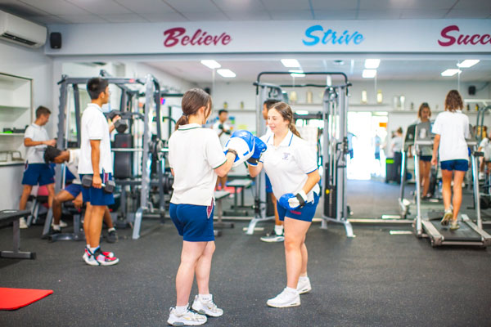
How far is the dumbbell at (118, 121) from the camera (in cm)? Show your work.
Edge pixels: (117, 110), (117, 132)
Real size: about 25.6 cm
Size in the image = 132 - 110 = 22 px
Focal length: about 440 px
Distance = focal length * real size / size in the image = 440 * 25.6 / 22 = 512.0 cm
